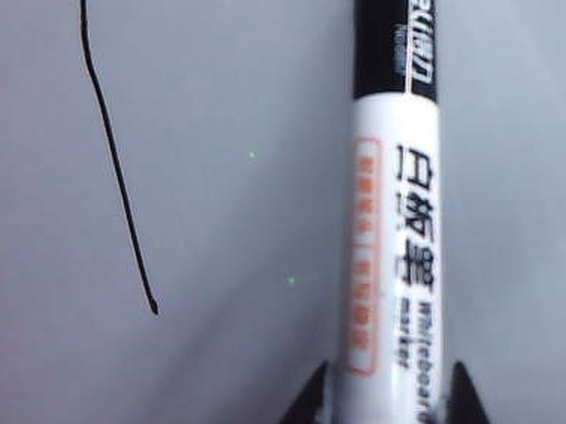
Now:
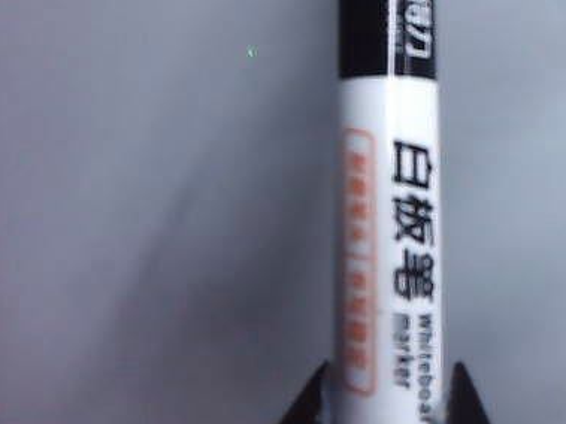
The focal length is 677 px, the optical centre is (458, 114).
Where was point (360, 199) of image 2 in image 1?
moved
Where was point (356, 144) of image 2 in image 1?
moved
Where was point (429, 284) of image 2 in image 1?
on the gripper
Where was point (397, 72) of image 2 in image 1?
moved
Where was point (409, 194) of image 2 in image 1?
moved
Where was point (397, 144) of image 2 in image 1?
moved
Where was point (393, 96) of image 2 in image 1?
moved
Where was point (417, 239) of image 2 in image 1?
moved
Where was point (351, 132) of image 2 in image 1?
moved
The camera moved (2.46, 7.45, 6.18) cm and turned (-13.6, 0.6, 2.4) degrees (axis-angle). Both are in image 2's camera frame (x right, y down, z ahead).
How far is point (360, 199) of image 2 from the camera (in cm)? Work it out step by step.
In image 1: it moved, so can't triangulate
Depth by eye ≈ 9.2 cm
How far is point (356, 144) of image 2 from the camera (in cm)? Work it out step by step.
In image 1: it moved, so can't triangulate
Depth by eye ≈ 9.4 cm
